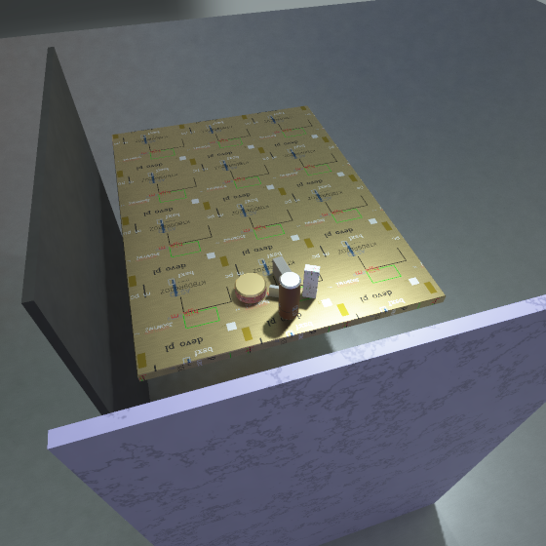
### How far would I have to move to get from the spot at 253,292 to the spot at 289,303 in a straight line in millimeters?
About 117 mm.

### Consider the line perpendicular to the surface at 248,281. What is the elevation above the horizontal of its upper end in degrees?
About 90 deg.

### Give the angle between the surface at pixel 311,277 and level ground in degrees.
About 90 deg.

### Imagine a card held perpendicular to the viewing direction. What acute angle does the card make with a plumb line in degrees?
About 49 deg.

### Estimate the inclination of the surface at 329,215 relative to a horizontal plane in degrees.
About 0 deg.

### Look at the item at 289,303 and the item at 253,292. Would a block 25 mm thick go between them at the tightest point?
Yes.

